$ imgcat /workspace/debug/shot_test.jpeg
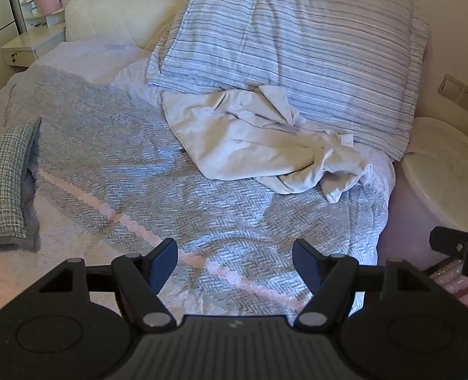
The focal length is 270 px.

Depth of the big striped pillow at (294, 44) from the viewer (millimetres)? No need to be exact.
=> 558
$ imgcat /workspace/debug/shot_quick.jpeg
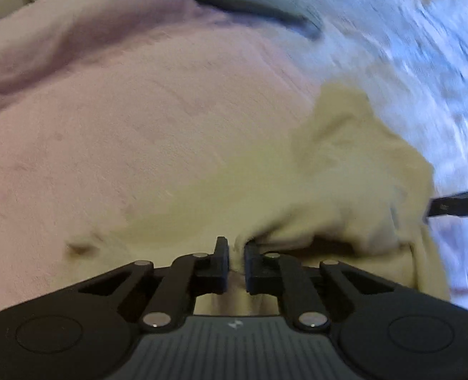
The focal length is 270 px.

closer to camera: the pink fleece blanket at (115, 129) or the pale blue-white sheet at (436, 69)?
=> pink fleece blanket
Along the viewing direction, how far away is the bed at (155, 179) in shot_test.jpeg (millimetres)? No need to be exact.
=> 535
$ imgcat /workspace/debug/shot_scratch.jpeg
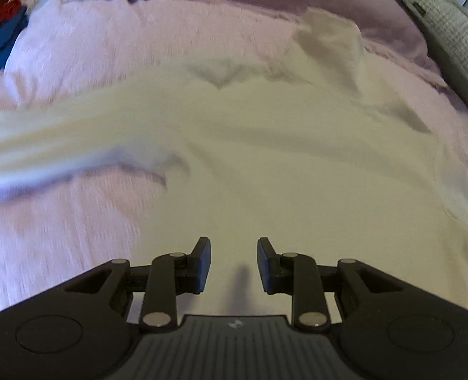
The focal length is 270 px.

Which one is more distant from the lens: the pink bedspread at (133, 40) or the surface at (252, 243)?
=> pink bedspread at (133, 40)
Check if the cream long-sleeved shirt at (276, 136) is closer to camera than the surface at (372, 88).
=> yep
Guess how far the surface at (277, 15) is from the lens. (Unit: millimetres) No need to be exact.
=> 369
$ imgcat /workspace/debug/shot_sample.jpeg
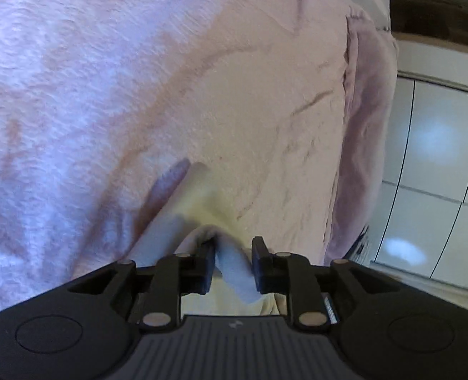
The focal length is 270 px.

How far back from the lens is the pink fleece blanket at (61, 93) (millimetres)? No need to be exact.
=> 97
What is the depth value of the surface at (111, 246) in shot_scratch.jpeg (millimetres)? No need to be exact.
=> 198
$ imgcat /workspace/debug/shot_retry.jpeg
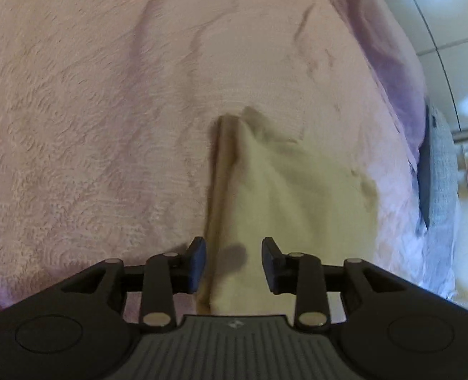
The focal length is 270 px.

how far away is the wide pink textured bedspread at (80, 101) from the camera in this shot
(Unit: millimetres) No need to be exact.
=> 144
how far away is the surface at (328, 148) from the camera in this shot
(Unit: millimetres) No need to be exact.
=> 341
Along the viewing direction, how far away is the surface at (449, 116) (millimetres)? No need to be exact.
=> 1614
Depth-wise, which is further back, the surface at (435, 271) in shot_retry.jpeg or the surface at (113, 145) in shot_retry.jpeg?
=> surface at (435, 271) in shot_retry.jpeg
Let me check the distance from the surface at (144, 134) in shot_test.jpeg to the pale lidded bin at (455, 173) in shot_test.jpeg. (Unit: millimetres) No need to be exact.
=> 873
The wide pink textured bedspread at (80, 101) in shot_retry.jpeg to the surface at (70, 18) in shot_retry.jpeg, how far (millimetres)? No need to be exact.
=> 67
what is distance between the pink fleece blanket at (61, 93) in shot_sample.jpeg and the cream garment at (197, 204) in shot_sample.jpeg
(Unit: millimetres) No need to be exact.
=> 111
